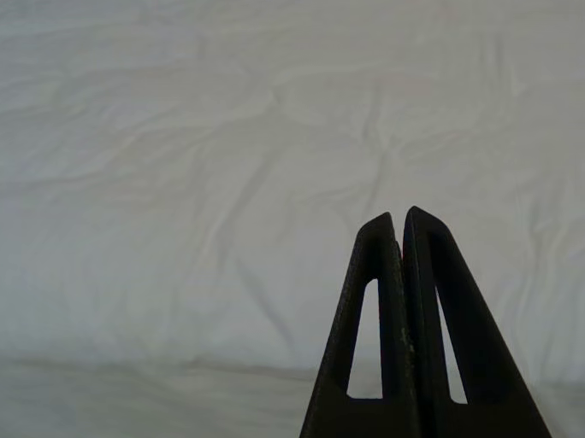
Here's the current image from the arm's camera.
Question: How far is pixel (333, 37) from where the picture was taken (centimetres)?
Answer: ~84.7 cm.

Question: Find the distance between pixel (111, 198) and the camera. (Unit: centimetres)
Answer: ~57.3 cm.

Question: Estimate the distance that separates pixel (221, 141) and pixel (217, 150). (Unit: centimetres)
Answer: ~1.8 cm.

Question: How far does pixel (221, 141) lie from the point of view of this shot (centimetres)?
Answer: ~63.9 cm.

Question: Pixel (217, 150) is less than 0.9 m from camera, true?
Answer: Yes.

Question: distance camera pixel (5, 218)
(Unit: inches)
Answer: ~22.4 in.

